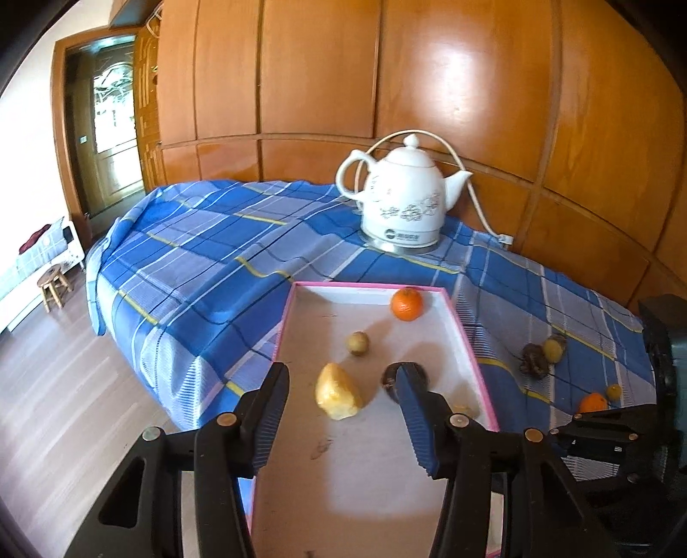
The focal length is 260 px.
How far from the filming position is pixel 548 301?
36.4 cm

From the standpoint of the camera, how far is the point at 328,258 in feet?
1.341

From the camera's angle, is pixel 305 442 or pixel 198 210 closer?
pixel 305 442

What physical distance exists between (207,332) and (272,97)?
2.247 ft

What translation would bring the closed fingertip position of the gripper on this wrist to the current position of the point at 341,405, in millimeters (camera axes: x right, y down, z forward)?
(0, 51, 72)

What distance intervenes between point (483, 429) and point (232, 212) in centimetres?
63.9

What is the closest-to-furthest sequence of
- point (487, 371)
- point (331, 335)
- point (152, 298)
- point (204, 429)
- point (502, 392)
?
point (204, 429)
point (502, 392)
point (487, 371)
point (331, 335)
point (152, 298)

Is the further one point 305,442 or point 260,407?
point 305,442

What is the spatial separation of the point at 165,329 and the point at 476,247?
549 mm

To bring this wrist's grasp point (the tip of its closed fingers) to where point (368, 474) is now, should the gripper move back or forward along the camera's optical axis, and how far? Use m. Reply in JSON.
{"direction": "forward", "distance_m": 0.044}

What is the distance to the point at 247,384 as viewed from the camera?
235 millimetres

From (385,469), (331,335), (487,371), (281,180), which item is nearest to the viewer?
(385,469)

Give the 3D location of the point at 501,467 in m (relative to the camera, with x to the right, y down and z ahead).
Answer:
(0.050, 0.053, 0.059)

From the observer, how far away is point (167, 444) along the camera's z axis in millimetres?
62

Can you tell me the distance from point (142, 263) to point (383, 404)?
0.484 m

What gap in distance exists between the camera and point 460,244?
48.9 cm

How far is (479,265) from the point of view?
0.418 m

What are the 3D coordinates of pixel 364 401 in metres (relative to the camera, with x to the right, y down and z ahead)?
(0.021, 0.093, 0.227)

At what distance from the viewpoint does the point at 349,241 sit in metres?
0.459

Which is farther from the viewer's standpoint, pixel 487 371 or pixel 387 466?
pixel 487 371

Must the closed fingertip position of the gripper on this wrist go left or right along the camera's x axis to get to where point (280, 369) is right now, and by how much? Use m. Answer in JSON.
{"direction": "left", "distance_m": 0.027}

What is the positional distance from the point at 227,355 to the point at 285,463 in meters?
0.125

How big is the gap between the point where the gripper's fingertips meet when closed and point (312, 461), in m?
0.110

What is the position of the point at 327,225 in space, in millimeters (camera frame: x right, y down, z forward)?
(-27, -140, 490)

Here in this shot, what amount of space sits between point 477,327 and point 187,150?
1.205m

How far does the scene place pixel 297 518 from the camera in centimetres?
14.2

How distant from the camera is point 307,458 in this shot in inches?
7.21
